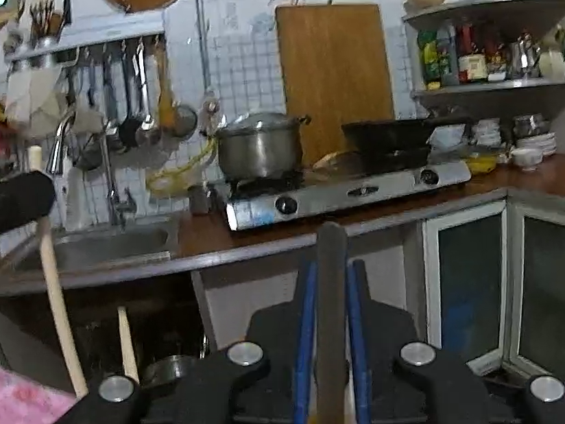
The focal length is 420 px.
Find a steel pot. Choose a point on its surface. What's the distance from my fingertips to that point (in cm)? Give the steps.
Where the fingertips would meet: pixel (332, 278), depth ≈ 12.9 cm
Steel pot: pixel (256, 147), depth ≈ 112.6 cm
Ahead = object depth - fingertip depth = 112.6 - 12.9 = 99.7 cm
Right of the fingertips ≈ -19.4 cm
Down from the fingertips ≈ -7.8 cm
Straight-line distance = √(ahead² + right² + down²) = √(99.7² + (-19.4)² + (-7.8)²) = 101.9 cm
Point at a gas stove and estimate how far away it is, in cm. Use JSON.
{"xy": [310, 193], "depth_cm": 106.4}
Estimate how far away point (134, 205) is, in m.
1.249
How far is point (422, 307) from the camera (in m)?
1.150
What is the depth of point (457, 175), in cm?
121.7
